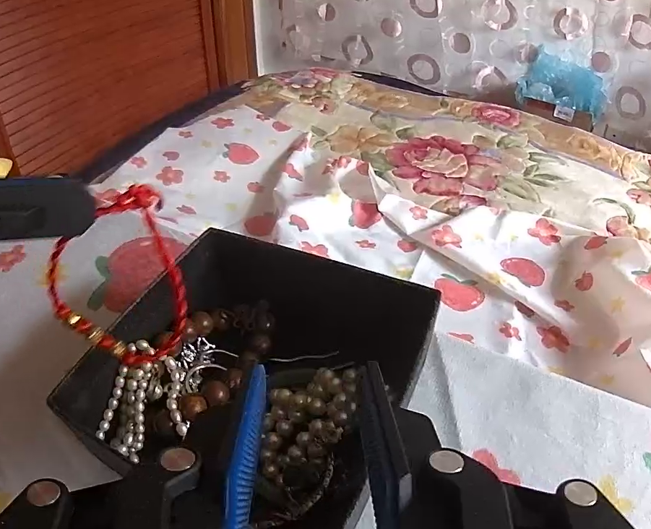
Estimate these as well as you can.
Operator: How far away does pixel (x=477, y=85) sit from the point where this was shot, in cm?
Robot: 176.2 cm
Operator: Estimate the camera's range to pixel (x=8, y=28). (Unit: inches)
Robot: 24.1 in
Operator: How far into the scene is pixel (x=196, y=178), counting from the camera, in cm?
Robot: 82.4 cm
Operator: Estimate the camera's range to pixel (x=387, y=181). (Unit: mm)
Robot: 885 mm
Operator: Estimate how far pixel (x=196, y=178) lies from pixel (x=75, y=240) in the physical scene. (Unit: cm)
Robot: 52.2 cm
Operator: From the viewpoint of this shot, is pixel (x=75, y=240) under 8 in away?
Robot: nope
